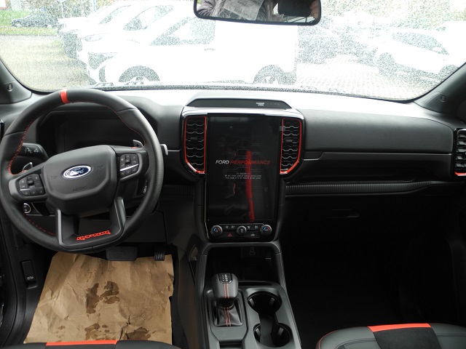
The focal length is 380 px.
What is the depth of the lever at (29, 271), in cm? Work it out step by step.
Edges: (26, 260), (31, 282)
Real span ≈ 7.0 cm
Apparent span = √((31 - 26)² + (282 - 260)²) = 23 px
Depth = focal length × real span / apparent span = 380 × 7.0 / 23 = 115.7 cm
